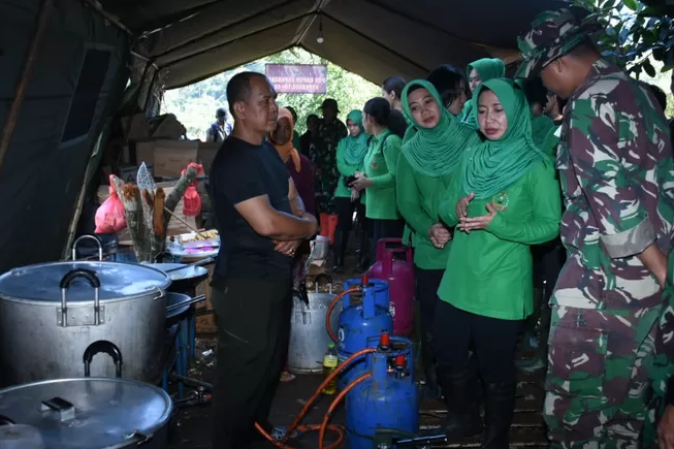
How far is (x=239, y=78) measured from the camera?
3350 millimetres

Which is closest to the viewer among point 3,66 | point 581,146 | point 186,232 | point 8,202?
point 581,146

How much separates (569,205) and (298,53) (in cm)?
2122

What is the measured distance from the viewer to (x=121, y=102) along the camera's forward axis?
293 inches

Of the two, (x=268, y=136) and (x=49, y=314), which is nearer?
(x=49, y=314)

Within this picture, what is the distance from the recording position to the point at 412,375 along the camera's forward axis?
3.40 m

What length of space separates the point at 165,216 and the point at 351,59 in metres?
8.72

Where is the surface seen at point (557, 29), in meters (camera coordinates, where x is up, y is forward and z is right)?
(0.80, 2.73, 0.90)

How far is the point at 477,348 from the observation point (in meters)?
3.49

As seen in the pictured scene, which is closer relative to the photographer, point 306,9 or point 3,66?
point 3,66

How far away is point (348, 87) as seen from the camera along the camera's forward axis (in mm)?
21373

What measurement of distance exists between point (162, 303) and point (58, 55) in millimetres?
1867

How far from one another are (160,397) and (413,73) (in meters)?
10.1

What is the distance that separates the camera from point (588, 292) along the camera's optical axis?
8.07ft

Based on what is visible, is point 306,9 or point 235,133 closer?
point 235,133

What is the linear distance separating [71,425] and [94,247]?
149 inches

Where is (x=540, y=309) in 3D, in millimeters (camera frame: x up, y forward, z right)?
(-681, 5404, 1637)

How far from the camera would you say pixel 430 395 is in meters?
4.58

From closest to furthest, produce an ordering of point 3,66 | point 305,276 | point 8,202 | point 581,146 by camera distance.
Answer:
point 581,146 → point 3,66 → point 8,202 → point 305,276

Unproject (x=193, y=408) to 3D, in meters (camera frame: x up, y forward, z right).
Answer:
(-1.19, 4.42, -0.93)

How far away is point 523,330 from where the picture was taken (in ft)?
17.5

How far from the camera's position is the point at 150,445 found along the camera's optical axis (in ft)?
7.01

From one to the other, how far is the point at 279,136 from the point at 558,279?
329cm
